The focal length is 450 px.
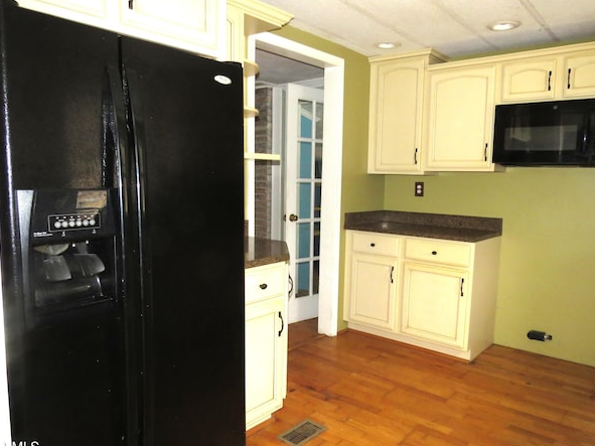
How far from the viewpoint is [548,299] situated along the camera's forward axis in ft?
10.7

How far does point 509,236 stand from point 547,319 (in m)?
0.66

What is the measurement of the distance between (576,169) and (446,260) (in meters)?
1.08

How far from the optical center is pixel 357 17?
2741 mm

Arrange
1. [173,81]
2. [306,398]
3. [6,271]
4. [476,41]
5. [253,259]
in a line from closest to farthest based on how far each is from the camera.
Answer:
[6,271] < [173,81] < [253,259] < [306,398] < [476,41]

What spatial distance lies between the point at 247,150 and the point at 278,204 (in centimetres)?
172

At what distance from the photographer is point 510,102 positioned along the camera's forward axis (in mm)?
3049

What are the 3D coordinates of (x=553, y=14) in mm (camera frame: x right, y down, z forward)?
(1461, -1190, 2587)

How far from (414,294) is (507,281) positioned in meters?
0.74

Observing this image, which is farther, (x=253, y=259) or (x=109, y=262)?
(x=253, y=259)

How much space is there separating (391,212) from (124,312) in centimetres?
297

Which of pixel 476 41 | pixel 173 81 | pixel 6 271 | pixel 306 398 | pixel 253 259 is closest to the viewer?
pixel 6 271

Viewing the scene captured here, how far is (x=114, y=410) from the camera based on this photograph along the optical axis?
55.2 inches

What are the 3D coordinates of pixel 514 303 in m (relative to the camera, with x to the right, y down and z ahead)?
(1.65, 0.61, 3.41)

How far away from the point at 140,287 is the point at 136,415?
41 centimetres

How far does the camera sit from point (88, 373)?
1333 millimetres

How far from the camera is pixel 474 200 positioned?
355cm

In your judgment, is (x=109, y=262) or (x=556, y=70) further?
(x=556, y=70)

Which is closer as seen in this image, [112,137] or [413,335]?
[112,137]

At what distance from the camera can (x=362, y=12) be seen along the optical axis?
2653 millimetres

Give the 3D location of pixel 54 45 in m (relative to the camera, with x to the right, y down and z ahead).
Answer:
(-0.65, -0.47, 1.22)

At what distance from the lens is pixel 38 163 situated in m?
1.20

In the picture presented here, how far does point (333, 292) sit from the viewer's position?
11.9ft
